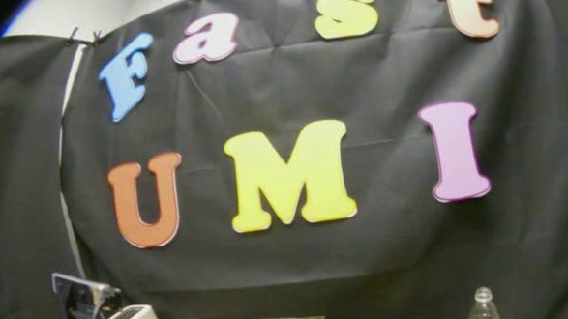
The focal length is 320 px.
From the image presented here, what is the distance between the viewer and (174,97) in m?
0.959

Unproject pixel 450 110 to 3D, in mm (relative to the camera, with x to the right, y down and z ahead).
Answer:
(440, -169, 756)

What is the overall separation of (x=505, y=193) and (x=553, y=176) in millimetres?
168

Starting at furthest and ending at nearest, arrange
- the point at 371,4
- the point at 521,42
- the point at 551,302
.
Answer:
1. the point at 371,4
2. the point at 521,42
3. the point at 551,302

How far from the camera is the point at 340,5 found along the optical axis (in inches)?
36.11

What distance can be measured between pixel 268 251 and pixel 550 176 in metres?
0.848

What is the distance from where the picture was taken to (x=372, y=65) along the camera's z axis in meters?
0.858

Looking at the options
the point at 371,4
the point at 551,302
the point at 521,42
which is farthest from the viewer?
the point at 371,4

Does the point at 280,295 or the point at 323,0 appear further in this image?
the point at 323,0

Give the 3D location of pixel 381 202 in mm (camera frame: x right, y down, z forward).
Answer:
(254, 127, 770)

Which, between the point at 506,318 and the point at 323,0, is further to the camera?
the point at 323,0

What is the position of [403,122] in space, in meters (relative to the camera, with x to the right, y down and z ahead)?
(0.318, -0.122, 0.802)

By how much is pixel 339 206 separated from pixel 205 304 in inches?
20.84

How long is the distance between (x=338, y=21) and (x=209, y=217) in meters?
0.770

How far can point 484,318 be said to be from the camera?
39.1 cm

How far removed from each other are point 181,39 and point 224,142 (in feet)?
1.662

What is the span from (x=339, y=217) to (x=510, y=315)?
24.24 inches

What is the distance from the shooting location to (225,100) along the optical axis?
943 mm

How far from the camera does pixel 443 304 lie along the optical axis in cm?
66.8

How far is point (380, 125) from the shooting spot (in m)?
0.818

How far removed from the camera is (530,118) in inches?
26.81

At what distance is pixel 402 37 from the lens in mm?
843
